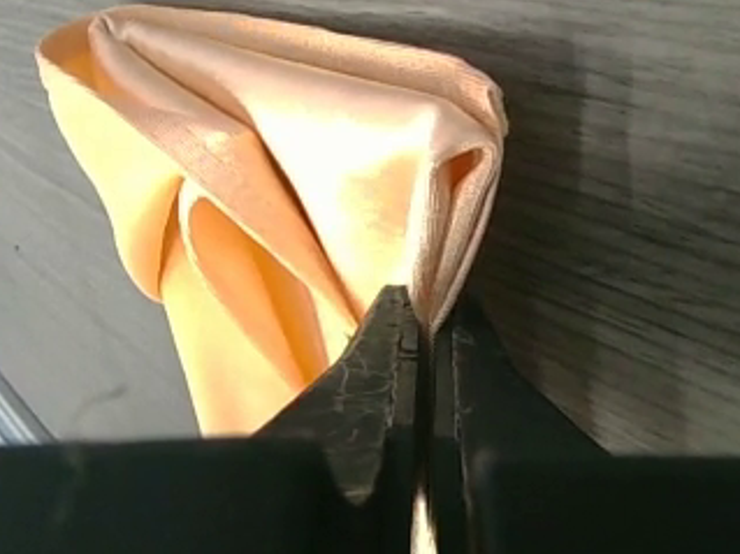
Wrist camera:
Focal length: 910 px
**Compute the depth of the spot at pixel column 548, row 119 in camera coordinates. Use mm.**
127 millimetres

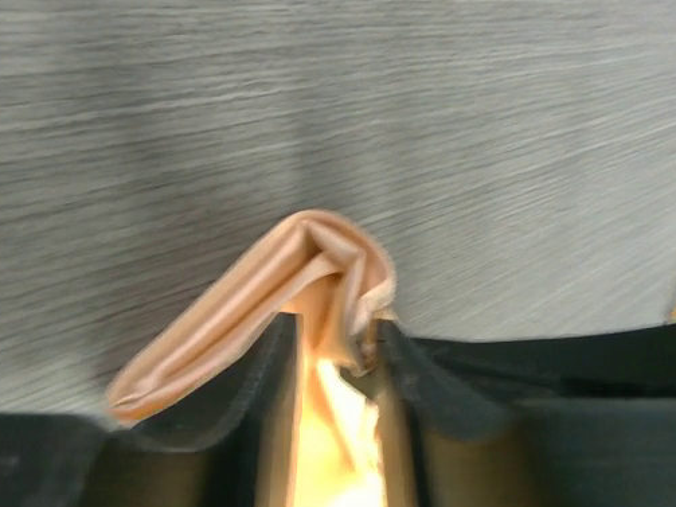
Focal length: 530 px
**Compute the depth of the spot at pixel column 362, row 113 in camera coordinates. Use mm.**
185 millimetres

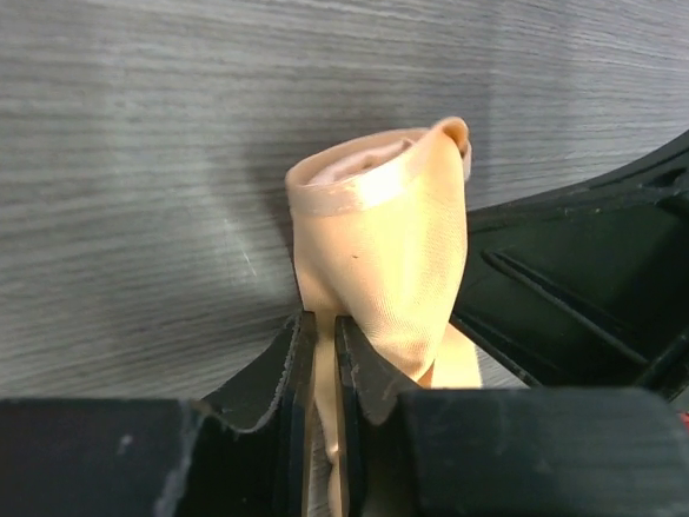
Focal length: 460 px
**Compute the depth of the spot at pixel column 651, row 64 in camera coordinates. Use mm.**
263 millimetres

